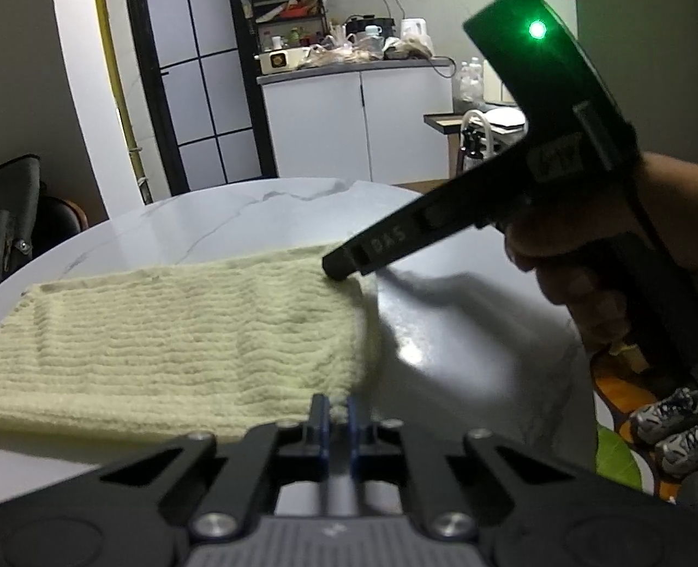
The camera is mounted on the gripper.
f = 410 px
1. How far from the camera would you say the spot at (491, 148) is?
Roughly 116.3 cm.
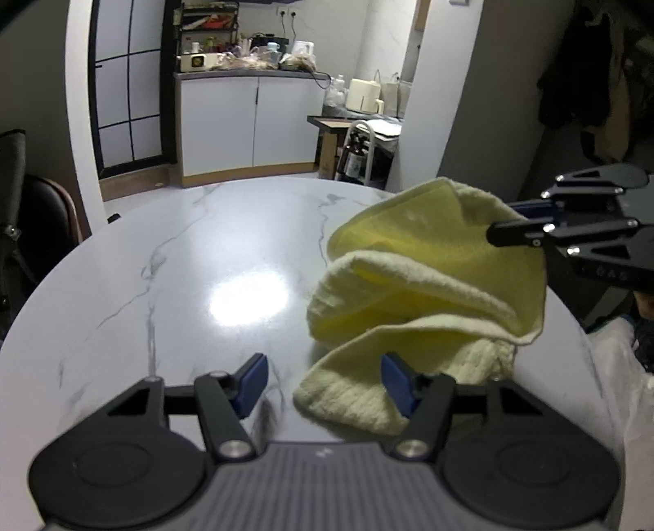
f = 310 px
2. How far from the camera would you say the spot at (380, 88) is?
Roughly 180.9 cm.
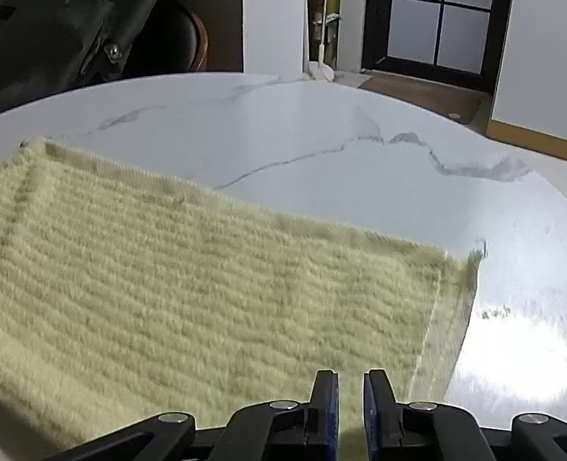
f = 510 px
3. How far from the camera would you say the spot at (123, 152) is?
Roughly 35.8 cm.
